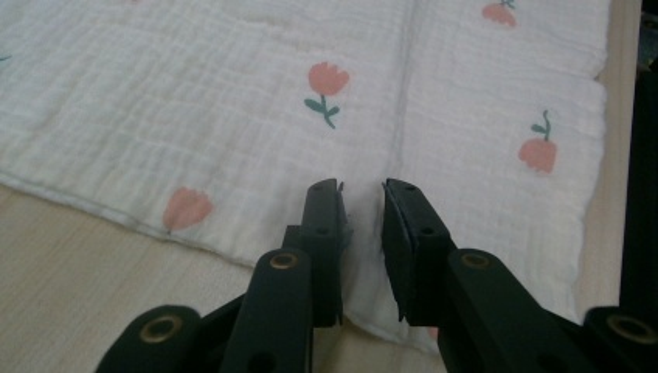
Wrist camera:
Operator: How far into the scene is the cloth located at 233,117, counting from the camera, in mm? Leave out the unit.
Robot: 106
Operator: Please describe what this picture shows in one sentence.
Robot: The picture shows a black robotic gripper above a white, crinkled cloth printed with pink flowers, which lies on a pale wooden surface.
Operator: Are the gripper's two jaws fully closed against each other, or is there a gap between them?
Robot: There is a gap between the two jaws.
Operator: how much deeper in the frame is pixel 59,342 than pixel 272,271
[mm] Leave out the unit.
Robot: 27
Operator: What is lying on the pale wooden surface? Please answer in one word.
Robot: Cloth
